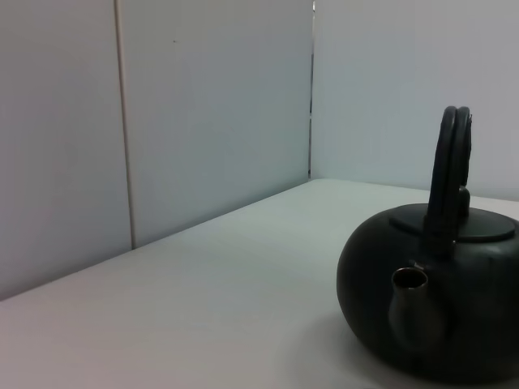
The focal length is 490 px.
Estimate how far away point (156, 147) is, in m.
0.527
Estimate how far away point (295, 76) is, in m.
0.754
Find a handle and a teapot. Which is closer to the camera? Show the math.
Handle: pixel (449, 194), depth ≈ 26.2 cm
Teapot: pixel (424, 308), depth ≈ 23.1 cm
Comparison: 23.1 < 26.2
Closer to the camera: teapot
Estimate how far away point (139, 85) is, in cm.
49.5
